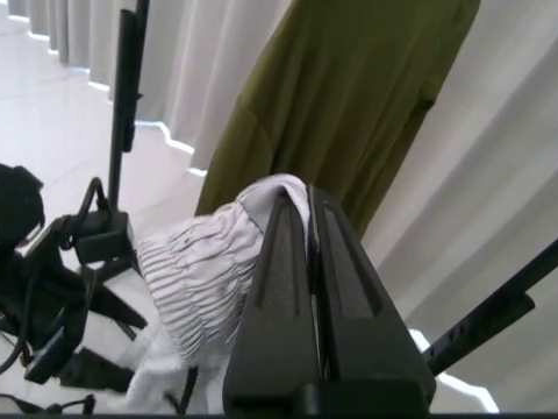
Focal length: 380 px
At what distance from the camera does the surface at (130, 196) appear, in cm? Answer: Depth: 133 centimetres.
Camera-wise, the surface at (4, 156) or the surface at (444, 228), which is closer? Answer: The surface at (444, 228) is closer.
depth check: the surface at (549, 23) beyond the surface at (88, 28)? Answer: Nope.
